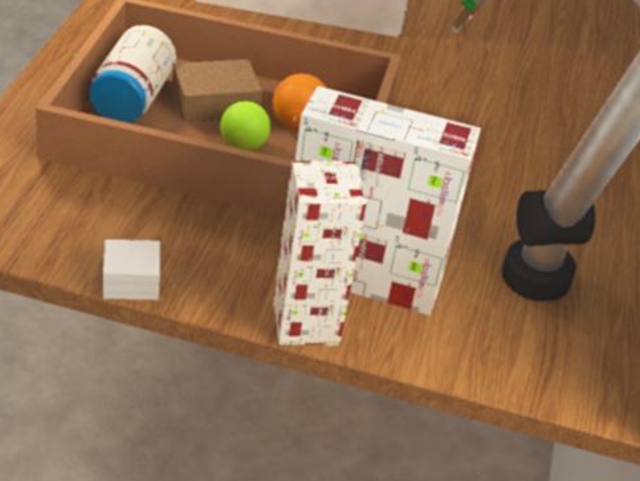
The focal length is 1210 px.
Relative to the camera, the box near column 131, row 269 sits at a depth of 1.30 m.
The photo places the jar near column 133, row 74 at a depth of 1.53 m.
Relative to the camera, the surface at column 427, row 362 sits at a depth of 1.30 m.
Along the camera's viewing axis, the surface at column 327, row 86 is 1.68 m out.
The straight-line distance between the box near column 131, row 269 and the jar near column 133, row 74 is 0.33 m.
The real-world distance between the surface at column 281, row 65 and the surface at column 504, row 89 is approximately 0.32 m.
